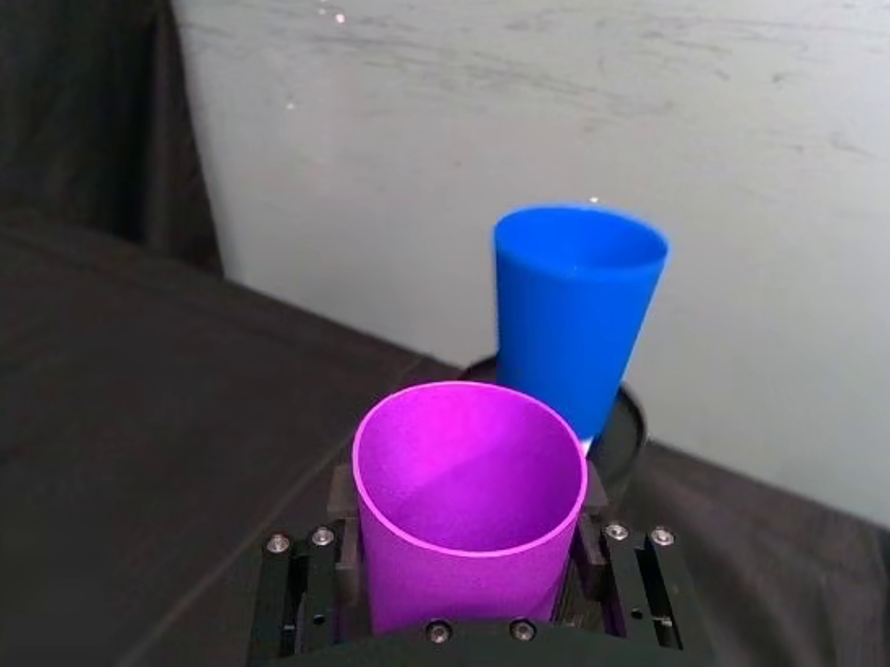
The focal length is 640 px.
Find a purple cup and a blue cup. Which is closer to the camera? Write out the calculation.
Purple cup: pixel (466, 503), depth ≈ 16.7 cm
Blue cup: pixel (575, 311), depth ≈ 21.5 cm
Comparison: 16.7 < 21.5
Closer: purple cup
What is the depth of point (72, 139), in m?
0.761
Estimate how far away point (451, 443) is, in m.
0.162
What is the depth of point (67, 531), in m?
0.323
